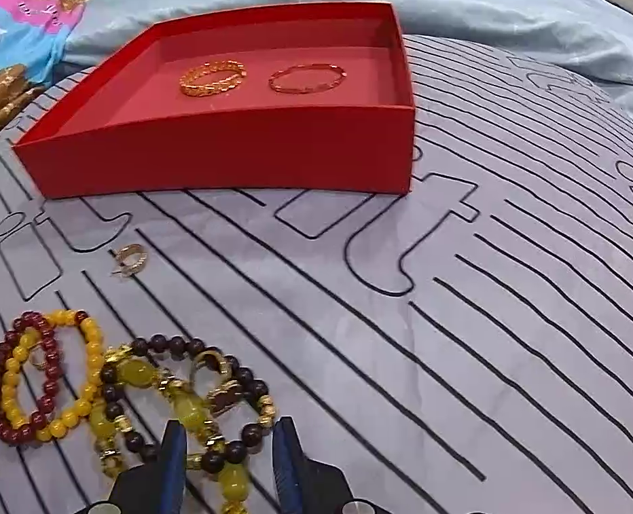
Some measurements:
<question>Please report the distance between the lens and pixel <495, 87>. Measure in mm.</question>
<answer>316 millimeters.</answer>
<question>Estimate the extra distance from the camera to pixel <71, 199> compared with pixel <351, 261>. Measure in mm.</question>
<answer>58 millimeters.</answer>
<question>What's the z-distance of pixel <125, 0> from the camera (mm)?</question>
<answer>609 millimeters.</answer>
<question>I'm wondering how far pixel <553, 502> is from pixel <92, 54>. Measure in mm.</question>
<answer>679 millimeters.</answer>
<question>quick q: pixel <92, 54> under 400 millimeters from the cam? Yes or no?</question>
<answer>No.</answer>
<question>Is pixel <553, 502> less than 50 millimeters out from the lens? Yes or no?</question>
<answer>No.</answer>
<question>what is distance of pixel <227, 271> to the camera
Measure in mm.</question>
<answer>192 millimeters.</answer>
